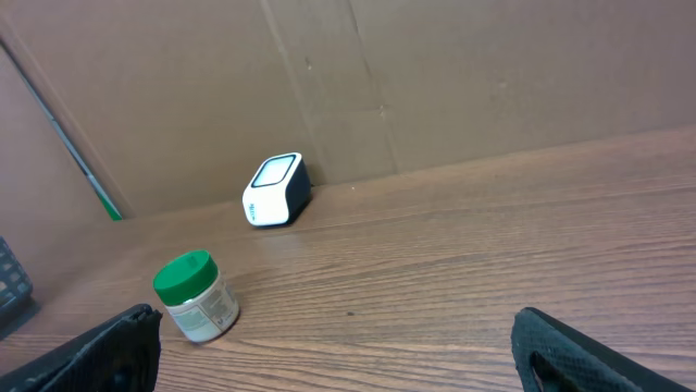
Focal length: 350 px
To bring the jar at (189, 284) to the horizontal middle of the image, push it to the right.
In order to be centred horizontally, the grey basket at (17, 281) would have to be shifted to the right.
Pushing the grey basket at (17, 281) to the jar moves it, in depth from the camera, closer
